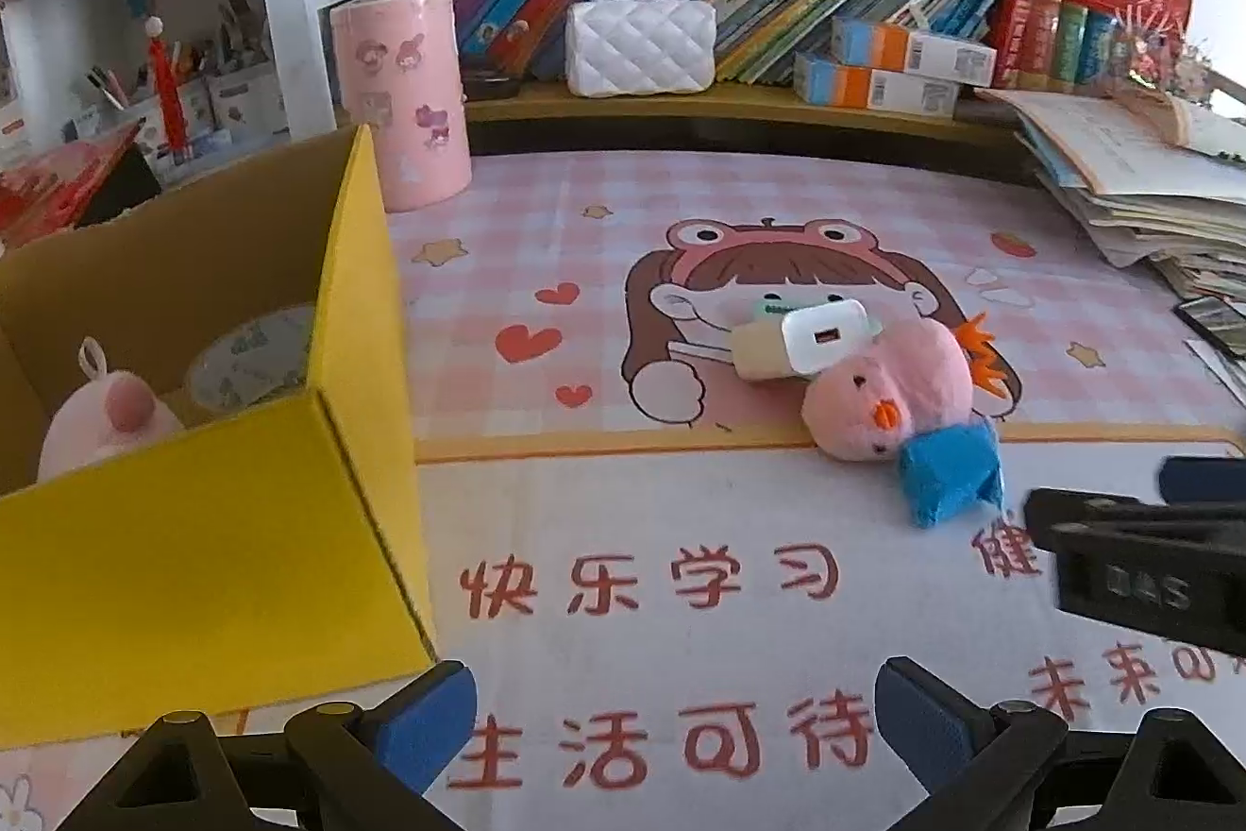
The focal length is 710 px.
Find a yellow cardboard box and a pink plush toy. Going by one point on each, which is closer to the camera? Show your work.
Yellow cardboard box: pixel (243, 561), depth ≈ 15.6 cm
Pink plush toy: pixel (909, 386), depth ≈ 27.0 cm
Comparison: 15.6 < 27.0
Closer to the camera: yellow cardboard box
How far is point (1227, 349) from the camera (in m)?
0.385
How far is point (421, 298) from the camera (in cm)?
37.6
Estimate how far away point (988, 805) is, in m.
0.070
